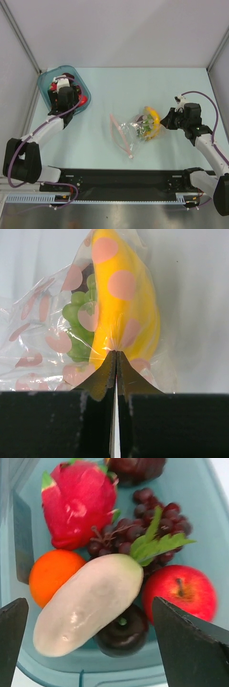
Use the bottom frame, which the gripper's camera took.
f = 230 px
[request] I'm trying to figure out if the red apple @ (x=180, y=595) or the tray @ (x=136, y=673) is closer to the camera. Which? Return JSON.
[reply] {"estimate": "tray"}
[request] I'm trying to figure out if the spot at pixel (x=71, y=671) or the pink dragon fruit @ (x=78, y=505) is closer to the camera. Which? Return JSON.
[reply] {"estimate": "spot at pixel (x=71, y=671)"}
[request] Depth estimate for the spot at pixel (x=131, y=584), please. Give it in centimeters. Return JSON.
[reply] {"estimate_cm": 21.1}
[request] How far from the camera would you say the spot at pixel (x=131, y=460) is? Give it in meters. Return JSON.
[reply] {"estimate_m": 0.303}
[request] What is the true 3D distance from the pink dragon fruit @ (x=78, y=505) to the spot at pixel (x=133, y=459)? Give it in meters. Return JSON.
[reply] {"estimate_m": 0.113}
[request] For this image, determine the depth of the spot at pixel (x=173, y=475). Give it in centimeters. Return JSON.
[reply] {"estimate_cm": 32.7}
